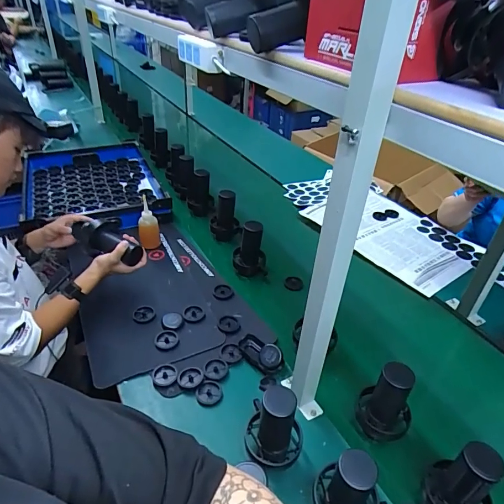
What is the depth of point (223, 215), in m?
1.171
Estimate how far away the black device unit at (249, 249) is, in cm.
105.9
